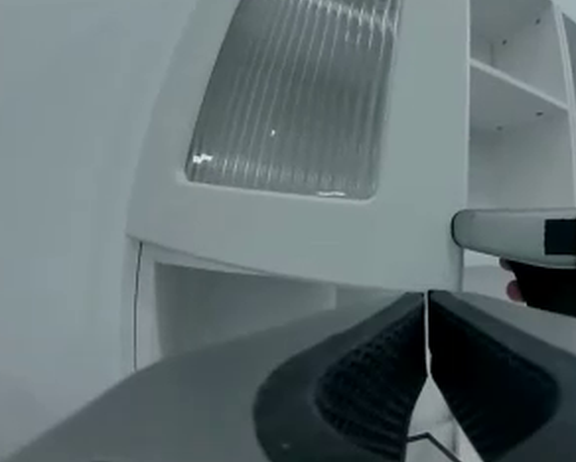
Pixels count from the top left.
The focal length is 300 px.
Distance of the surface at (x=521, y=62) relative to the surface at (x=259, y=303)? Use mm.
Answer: 800
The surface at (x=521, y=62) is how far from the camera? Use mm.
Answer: 486
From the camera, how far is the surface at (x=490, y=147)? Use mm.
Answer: 594
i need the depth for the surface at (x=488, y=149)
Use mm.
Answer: 595
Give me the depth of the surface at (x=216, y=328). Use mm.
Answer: 564
